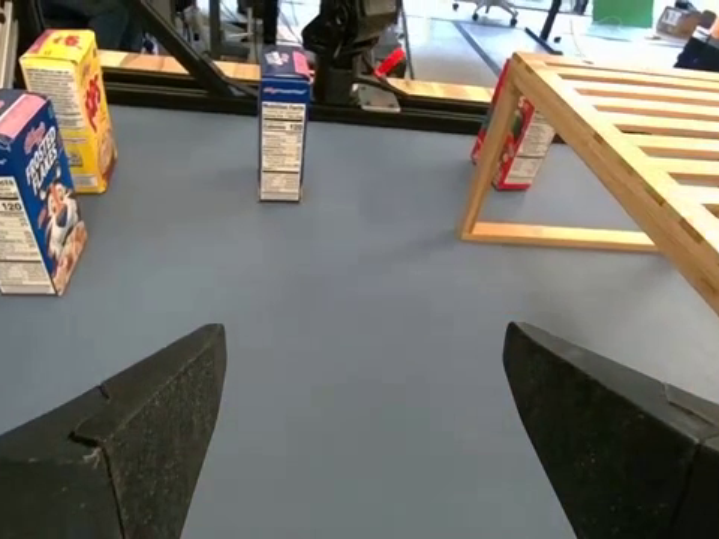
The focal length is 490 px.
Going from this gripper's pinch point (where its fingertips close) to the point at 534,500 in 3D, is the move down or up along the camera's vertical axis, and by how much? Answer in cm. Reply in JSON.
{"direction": "down", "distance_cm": 11.3}

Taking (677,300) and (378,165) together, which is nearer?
(677,300)

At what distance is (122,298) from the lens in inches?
13.62

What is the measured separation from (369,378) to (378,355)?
2.1 centimetres

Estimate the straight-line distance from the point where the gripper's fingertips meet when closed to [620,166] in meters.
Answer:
0.203

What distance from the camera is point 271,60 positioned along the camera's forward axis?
1.334 feet

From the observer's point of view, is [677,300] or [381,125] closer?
[677,300]

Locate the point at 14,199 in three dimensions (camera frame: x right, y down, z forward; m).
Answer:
(-0.209, -0.042, 0.281)

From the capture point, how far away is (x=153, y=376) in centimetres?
7.7

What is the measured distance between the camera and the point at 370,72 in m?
0.621

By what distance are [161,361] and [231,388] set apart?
0.772 ft

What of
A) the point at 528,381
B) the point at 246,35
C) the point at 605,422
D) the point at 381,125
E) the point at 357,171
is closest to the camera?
the point at 605,422

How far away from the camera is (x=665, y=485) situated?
6.6 centimetres

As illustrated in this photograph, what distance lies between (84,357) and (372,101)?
1.529ft

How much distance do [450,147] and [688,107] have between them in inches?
12.13

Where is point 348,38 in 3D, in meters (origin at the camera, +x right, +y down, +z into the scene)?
(-0.013, -0.264, 0.554)

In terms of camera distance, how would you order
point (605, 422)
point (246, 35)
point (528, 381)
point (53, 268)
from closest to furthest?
point (605, 422) < point (528, 381) < point (53, 268) < point (246, 35)

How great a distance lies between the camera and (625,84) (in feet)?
1.117

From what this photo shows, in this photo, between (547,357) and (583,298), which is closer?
(547,357)

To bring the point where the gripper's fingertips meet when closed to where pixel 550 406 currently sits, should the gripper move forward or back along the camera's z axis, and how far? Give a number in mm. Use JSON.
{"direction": "back", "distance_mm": 19}

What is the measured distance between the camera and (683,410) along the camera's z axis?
2.73 inches

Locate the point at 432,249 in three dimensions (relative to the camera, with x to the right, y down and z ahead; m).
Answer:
(0.065, -0.019, 0.447)

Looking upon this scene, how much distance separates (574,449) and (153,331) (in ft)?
0.992

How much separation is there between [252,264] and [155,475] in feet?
1.086

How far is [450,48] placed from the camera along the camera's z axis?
3332 mm

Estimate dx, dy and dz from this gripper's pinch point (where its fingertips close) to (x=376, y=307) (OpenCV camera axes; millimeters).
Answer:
(9, 12, 269)

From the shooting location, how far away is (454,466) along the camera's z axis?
290 millimetres
